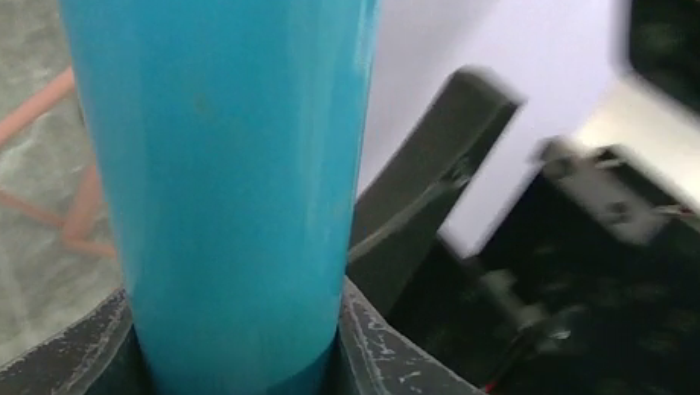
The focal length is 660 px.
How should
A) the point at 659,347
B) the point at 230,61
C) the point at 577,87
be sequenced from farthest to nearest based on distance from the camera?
the point at 577,87, the point at 659,347, the point at 230,61

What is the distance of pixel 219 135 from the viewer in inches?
2.75

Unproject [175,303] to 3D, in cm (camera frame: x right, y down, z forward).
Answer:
(-2.4, 1.5, 8.8)

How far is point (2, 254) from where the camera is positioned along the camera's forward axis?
54.7cm

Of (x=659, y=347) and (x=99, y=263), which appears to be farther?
(x=99, y=263)

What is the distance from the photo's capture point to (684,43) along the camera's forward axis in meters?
0.169

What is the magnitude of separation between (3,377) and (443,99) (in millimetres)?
147

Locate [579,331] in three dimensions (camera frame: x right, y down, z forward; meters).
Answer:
(0.064, 0.038, 0.194)

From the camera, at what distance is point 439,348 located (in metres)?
0.222

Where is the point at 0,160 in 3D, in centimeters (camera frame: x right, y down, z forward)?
(-33.9, -3.6, 60.4)

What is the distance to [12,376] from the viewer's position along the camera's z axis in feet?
0.266

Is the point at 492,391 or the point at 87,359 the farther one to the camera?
the point at 492,391

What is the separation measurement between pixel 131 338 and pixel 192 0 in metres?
0.059

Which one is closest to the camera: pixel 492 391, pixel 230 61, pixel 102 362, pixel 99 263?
pixel 230 61

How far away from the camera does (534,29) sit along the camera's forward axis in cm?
69.7

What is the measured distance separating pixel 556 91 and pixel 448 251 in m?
0.543

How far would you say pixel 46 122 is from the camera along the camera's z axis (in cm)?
66.4

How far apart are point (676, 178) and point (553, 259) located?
0.133ft

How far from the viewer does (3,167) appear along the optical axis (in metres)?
0.601

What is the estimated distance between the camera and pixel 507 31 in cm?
71.1

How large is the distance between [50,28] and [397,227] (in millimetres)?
705

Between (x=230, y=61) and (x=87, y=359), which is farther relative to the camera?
(x=87, y=359)

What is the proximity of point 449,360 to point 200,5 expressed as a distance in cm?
18.1
